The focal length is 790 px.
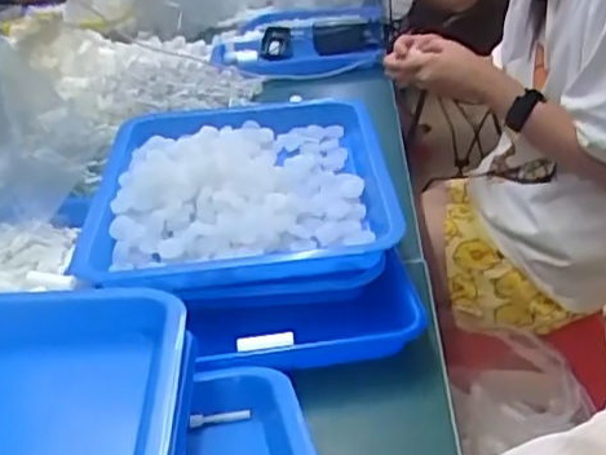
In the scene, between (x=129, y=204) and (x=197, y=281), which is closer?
(x=197, y=281)

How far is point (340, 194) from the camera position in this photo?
0.715m

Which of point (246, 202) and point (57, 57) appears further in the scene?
point (57, 57)

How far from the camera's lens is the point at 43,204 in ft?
2.809

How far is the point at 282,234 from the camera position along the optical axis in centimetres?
66.9

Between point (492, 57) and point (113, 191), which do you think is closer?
point (113, 191)

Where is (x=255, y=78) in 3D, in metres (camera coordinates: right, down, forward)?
(-0.084, -0.263, 1.395)

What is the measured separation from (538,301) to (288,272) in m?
0.685

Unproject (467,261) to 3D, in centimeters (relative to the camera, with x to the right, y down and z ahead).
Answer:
(25.6, 5.3, 122.2)

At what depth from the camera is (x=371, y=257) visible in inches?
23.75

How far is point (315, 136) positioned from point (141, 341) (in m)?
0.376

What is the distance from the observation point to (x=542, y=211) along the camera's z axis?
115.7 centimetres

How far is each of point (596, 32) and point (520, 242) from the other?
0.310 metres

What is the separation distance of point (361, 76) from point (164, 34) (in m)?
0.653

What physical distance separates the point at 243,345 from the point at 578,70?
27.87 inches

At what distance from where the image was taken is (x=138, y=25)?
79.24 inches

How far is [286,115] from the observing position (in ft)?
2.837

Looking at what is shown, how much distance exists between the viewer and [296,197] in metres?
0.717

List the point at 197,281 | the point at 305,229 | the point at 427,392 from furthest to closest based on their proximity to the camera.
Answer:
the point at 305,229
the point at 197,281
the point at 427,392

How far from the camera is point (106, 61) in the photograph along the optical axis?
1.313 meters

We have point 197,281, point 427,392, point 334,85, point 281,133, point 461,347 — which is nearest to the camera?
point 427,392

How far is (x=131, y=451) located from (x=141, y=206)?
22.7 centimetres

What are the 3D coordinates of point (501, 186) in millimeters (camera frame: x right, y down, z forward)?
(315, -64, 1238)
